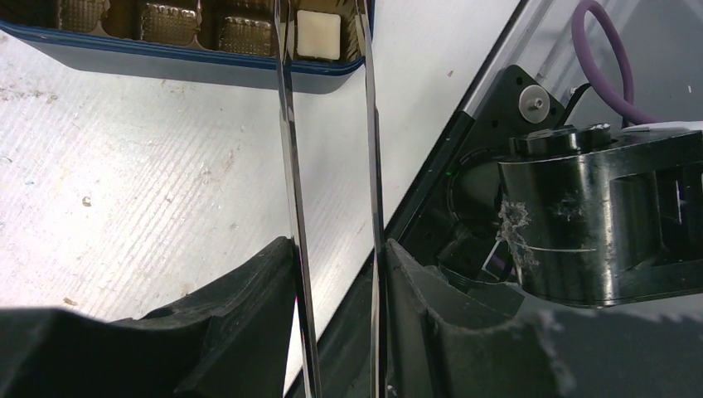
[request] lateral delta fingertips to the compartmented box @ (215, 32)
[inches]
[reply] 3.2 to the left
[request] To get my fingers lined up with the cream square @ (318, 25), which way and how far do I move sideways in inches?
[reply] 0.6 to the left
[request] Along the approach axis only, how far from the fingertips to the cream square @ (318, 25) in inches?
[reply] 5.8
[request] How far does the hand have to reach forward to get level with the compartmented box @ (215, 32) in inches?
[reply] 5.6
